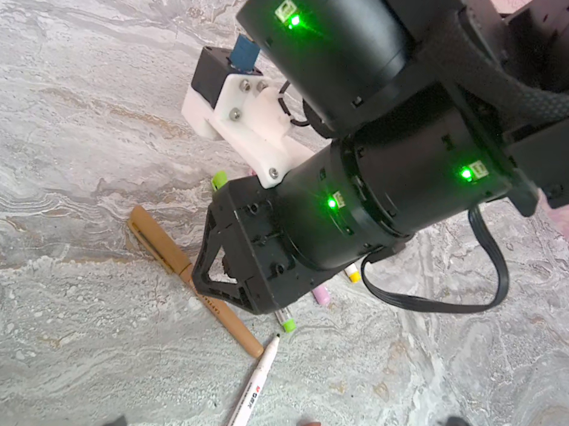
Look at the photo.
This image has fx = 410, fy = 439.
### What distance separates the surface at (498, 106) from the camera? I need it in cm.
13.5 cm, roughly.

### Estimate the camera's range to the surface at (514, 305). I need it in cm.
Approximately 47.3 cm.

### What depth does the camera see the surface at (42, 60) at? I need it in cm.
Looks like 34.7 cm.

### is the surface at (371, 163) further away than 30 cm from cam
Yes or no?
no

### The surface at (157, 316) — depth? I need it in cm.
28.5 cm from the camera.

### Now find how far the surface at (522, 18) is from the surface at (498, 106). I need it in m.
Approximately 0.063 m.

